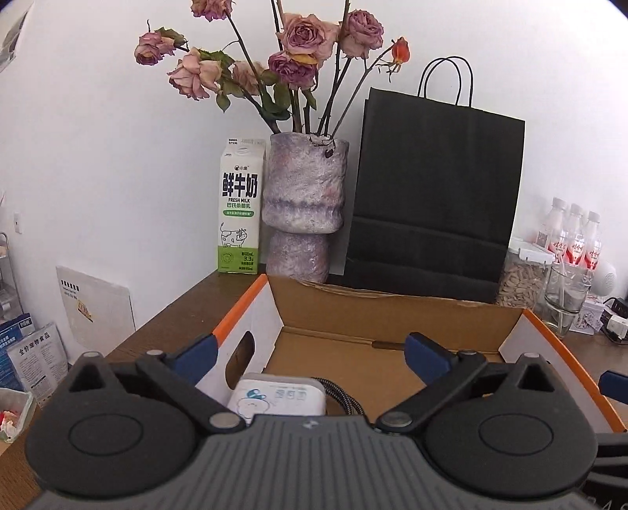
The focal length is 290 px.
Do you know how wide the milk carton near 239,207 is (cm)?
7.0 cm.
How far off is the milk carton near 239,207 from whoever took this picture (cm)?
46.7 cm.
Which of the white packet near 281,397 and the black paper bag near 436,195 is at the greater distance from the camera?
The black paper bag.
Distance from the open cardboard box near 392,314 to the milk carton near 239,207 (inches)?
11.7 in.
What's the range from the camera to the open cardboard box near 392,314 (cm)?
31.7 cm.
